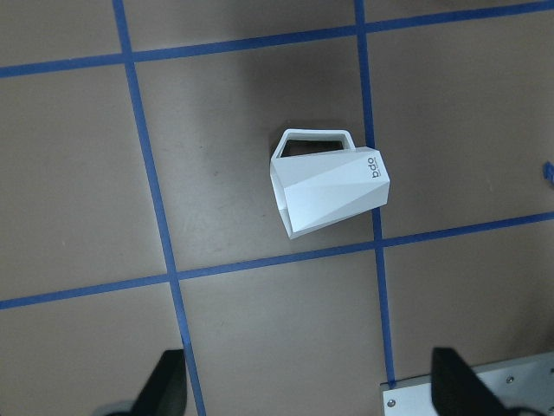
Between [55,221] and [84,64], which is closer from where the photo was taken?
[84,64]

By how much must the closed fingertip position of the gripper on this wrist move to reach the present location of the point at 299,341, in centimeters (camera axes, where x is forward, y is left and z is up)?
(32.8, -1.2, -10.6)

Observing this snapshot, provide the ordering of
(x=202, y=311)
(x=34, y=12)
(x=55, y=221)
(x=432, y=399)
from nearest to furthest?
(x=432, y=399) < (x=34, y=12) < (x=55, y=221) < (x=202, y=311)

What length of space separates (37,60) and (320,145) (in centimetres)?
29.5

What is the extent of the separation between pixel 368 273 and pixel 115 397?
0.338 m

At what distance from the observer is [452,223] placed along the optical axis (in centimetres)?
47.4

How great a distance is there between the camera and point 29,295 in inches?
17.36

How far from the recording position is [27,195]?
417mm

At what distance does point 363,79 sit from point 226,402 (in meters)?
0.416

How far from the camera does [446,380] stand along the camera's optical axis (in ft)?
0.435

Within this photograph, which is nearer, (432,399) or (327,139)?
(432,399)

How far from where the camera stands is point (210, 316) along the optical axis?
0.469m

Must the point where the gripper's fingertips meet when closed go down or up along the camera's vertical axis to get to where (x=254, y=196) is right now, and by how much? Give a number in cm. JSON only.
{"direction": "up", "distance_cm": 7.1}

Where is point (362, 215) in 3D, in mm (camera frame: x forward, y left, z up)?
(460, -94, -9)

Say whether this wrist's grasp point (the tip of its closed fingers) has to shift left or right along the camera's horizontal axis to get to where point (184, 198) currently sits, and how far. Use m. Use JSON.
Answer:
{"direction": "left", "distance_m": 0.116}

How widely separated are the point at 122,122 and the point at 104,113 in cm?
1.9

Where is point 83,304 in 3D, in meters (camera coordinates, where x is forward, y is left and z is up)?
(0.450, 0.222, -0.109)

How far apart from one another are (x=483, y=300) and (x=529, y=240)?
0.092 meters

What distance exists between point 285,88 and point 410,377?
15.53 inches

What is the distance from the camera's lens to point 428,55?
428mm

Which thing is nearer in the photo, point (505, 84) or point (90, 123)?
point (90, 123)

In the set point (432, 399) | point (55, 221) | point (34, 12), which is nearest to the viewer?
point (432, 399)

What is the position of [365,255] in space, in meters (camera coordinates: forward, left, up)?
(0.472, -0.100, -0.056)

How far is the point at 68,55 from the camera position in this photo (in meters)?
0.392

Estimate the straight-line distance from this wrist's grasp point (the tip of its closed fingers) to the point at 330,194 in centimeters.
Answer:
23.2

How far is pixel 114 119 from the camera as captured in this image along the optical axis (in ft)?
1.342

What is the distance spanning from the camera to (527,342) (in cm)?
52.4
